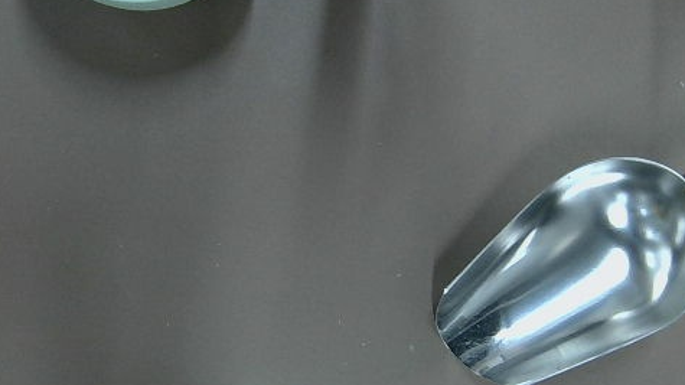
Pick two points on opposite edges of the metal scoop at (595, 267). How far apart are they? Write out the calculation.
True size ≈ 9.6 cm
Edge pixels: (556, 182), (630, 343)
Apparent size = √((630 - 556)² + (343 - 182)²) = 177 px
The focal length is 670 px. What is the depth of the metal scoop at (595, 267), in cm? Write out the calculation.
Depth = focal length · true size / apparent size = 670 · 9.6 / 177 = 36.3 cm
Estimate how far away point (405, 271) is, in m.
0.38
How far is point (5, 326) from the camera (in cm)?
37.7
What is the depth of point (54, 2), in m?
0.38
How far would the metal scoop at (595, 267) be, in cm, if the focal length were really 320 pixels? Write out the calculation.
Depth = focal length · true size / apparent size = 320 · 9.6 / 177 = 17.4 cm
